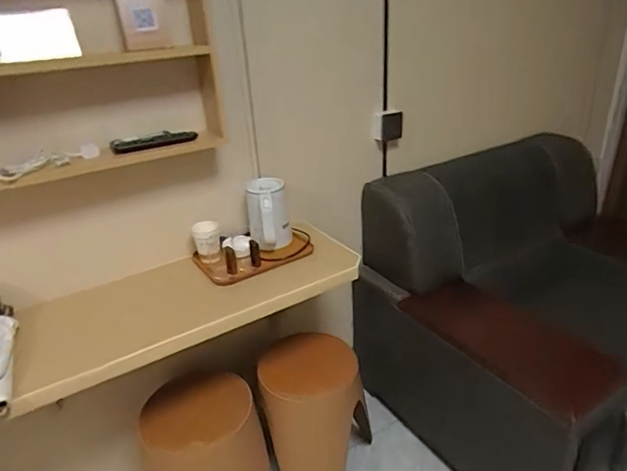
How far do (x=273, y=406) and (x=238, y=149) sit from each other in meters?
0.719

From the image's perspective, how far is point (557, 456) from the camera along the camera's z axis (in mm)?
1153

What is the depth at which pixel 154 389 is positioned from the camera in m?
1.327

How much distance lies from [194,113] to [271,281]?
49.4cm

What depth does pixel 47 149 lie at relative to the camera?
1040mm

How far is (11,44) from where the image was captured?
3.468ft

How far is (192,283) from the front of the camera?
127.3 cm

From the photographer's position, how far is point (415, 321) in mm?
1446

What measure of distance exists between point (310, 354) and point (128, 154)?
2.405ft

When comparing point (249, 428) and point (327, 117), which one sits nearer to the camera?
point (249, 428)

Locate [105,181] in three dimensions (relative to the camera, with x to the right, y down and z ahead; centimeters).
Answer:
(-53.7, -13.9, 123.2)

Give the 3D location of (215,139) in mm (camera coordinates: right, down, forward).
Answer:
(-242, -237, 1177)

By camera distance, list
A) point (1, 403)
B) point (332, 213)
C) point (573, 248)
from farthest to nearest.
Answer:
point (332, 213) > point (573, 248) > point (1, 403)

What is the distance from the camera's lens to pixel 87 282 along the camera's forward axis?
1.227 m

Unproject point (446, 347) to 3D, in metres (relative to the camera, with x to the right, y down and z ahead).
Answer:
(0.381, 0.319, 1.365)

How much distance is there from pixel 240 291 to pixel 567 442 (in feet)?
2.901

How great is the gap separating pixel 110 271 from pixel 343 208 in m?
0.914

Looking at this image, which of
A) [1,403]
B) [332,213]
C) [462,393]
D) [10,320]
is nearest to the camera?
[1,403]

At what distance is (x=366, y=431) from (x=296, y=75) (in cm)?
121.7

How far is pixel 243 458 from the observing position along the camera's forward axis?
1275mm

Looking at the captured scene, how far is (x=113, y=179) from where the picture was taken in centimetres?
123.6

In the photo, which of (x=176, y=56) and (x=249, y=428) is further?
(x=249, y=428)

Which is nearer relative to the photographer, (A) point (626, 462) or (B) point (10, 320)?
(B) point (10, 320)
